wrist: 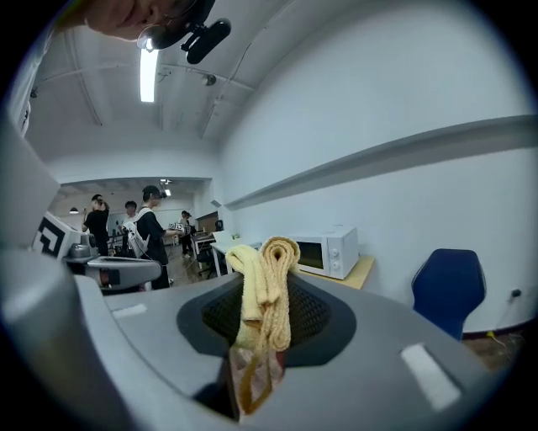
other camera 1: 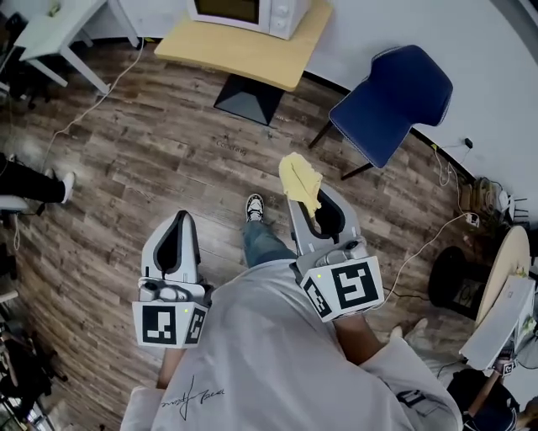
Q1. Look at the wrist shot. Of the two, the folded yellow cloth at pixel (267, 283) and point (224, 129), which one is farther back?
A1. point (224, 129)

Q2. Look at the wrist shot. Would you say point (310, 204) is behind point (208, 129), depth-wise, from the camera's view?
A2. no

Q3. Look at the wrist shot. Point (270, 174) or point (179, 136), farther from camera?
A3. point (179, 136)

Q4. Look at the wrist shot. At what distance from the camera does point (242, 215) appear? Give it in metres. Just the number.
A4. 2.53

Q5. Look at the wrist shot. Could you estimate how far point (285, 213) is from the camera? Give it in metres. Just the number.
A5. 1.58

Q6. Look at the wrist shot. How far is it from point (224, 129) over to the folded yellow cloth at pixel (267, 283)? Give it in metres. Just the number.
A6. 3.72

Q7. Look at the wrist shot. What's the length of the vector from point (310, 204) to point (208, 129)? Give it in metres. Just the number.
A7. 3.12

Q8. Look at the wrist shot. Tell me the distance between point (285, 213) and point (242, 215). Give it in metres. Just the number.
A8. 1.19

